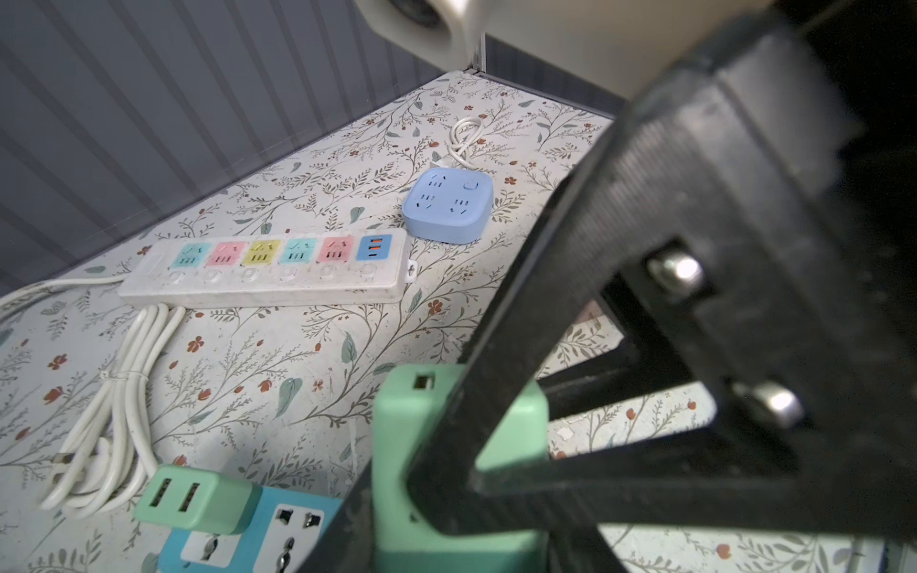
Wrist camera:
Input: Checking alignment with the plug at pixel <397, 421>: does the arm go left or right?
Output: Left
